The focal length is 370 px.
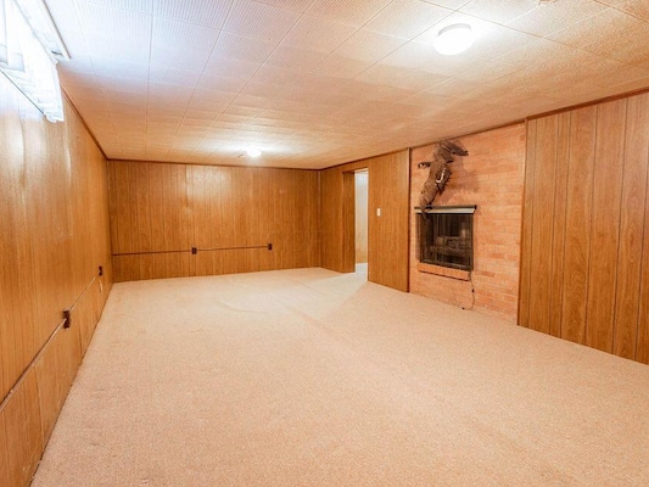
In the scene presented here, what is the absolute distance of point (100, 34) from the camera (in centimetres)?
199

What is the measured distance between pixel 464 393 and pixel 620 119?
2.64 metres

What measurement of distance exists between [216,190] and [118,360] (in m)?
4.63

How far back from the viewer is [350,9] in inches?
70.8

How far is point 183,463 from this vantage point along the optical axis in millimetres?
1853

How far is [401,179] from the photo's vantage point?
18.7 ft

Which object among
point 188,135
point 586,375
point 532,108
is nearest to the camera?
point 586,375

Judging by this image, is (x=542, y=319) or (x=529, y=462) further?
(x=542, y=319)

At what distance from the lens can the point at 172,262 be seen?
22.8ft

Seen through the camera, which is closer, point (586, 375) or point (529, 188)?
point (586, 375)

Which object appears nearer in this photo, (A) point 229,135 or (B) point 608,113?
(B) point 608,113

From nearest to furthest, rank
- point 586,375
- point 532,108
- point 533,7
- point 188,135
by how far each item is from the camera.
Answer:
point 533,7, point 586,375, point 532,108, point 188,135

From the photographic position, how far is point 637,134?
3.04m

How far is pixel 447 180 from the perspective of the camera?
15.9 ft

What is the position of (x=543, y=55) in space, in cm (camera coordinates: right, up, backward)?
(138, 119, -234)

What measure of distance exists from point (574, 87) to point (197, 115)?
328 centimetres

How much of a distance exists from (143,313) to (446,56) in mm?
4253

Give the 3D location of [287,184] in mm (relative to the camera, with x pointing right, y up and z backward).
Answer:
(-784, 1264, -7879)

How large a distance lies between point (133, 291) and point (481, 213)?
17.1 feet

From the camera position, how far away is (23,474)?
5.41 ft

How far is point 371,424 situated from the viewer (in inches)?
86.4

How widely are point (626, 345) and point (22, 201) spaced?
14.5 feet

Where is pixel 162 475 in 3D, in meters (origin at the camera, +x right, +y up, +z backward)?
(-0.77, -1.11, -1.77)
